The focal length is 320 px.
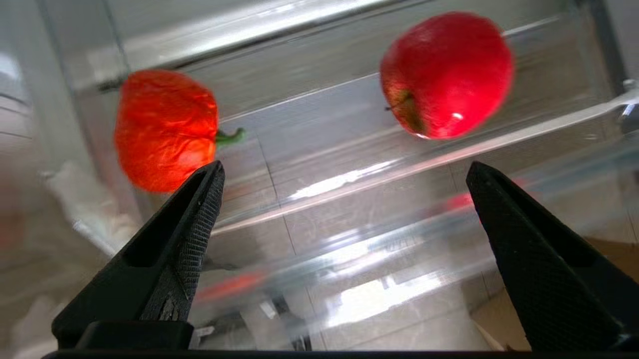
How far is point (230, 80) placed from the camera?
1.053ft

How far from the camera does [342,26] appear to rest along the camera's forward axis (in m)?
0.330

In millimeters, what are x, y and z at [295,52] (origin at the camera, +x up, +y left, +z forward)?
(130, 25, 326)

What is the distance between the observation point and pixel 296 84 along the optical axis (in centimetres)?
32.6

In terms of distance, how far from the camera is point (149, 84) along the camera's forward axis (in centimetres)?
19.7

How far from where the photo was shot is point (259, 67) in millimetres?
324

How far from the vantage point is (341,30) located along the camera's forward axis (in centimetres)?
33.0

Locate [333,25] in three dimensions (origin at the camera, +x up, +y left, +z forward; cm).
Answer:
(15.9, -1.4, 33.0)

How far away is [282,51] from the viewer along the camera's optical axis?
326 mm

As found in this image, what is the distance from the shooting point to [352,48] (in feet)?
1.081

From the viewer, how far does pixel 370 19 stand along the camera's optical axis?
0.332 meters
